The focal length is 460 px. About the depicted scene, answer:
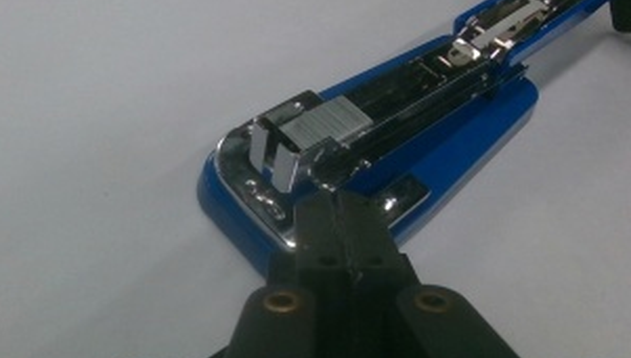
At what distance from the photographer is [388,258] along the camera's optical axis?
0.258 ft

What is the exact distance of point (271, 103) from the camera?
17.2cm

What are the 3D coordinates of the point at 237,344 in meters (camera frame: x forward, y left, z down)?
(0.060, 0.011, 0.023)

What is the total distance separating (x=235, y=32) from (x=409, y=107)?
0.10 metres

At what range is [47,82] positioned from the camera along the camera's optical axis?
0.522 feet

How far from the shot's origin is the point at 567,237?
0.511 feet

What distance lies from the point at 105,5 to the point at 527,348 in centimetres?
20.2

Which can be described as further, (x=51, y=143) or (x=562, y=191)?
(x=562, y=191)

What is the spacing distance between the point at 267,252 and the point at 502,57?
10.6cm

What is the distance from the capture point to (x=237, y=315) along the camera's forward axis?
119mm

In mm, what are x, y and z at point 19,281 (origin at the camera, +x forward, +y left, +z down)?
(114, 78, 27)

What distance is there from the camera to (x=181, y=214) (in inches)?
5.32

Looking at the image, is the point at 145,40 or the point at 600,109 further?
the point at 600,109

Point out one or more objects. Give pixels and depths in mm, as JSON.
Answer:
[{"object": "stapler", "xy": [388, 128], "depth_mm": 131}]

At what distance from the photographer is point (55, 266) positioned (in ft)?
0.39

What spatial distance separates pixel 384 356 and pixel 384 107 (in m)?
0.08

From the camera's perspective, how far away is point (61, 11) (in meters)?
0.18

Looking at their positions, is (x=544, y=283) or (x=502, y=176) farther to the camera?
(x=502, y=176)
